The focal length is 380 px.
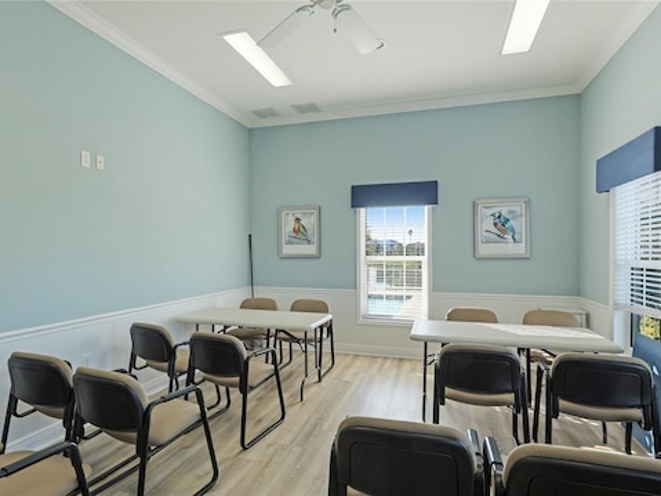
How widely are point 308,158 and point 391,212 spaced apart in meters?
1.41

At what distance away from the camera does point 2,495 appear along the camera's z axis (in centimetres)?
148

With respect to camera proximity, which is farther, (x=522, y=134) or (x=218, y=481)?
(x=522, y=134)

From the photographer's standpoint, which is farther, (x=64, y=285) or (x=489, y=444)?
(x=64, y=285)

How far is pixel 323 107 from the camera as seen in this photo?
204 inches

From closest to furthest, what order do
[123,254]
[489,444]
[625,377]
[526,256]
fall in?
[489,444]
[625,377]
[123,254]
[526,256]

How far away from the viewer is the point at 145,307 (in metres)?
3.67

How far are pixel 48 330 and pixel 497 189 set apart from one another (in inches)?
190

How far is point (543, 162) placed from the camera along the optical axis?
4.72 meters

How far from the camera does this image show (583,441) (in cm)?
295

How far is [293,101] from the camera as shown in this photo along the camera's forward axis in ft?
16.3

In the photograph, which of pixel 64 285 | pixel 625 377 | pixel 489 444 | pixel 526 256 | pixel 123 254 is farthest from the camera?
pixel 526 256

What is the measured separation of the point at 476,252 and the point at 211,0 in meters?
3.90

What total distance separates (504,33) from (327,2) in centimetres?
170

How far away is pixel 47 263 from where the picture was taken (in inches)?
108

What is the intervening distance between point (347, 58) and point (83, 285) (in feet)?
10.5

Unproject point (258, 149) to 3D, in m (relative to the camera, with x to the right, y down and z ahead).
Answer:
(-1.08, -1.47, 5.72)

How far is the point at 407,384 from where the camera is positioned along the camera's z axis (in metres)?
4.11

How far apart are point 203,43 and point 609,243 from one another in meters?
4.25

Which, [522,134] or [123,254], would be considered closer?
[123,254]

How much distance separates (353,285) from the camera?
534 centimetres

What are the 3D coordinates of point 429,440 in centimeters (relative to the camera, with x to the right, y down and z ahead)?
(34, 65, 132)

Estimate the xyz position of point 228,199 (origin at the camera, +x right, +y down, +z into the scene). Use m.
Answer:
(-1.40, -0.66, 5.20)
